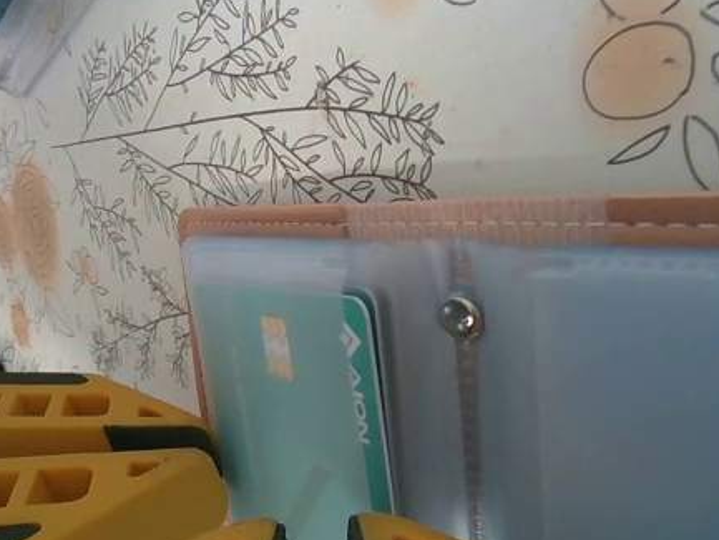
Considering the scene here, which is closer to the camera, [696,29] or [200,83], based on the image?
[696,29]

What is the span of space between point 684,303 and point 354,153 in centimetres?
6.0

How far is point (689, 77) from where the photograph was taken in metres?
0.077

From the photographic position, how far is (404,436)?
103mm

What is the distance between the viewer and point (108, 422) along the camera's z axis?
0.133 metres

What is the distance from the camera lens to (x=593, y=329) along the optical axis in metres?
0.081

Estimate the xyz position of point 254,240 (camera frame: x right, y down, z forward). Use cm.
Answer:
(-2.0, -0.6, 12.3)

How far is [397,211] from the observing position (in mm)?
104

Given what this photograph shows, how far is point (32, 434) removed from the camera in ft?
0.423

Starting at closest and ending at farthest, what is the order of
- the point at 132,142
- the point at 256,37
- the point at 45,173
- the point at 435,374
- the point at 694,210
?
the point at 694,210 → the point at 435,374 → the point at 256,37 → the point at 132,142 → the point at 45,173

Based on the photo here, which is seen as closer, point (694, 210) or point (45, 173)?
point (694, 210)

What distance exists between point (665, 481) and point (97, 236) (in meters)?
0.170

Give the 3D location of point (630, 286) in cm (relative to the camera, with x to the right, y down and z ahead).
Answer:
(3.1, 0.2, 7.8)

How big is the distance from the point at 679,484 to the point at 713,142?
0.127 ft

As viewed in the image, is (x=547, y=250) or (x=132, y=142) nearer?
(x=547, y=250)

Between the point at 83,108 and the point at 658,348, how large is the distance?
16.9cm

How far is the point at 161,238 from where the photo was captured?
168mm

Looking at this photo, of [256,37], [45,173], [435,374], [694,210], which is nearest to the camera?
[694,210]

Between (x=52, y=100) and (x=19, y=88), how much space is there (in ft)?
0.076

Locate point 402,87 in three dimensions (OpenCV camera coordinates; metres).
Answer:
(0.007, -0.029, 0.105)

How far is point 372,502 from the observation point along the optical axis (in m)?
0.106

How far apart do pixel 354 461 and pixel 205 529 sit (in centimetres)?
4.1

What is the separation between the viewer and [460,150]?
0.326 ft
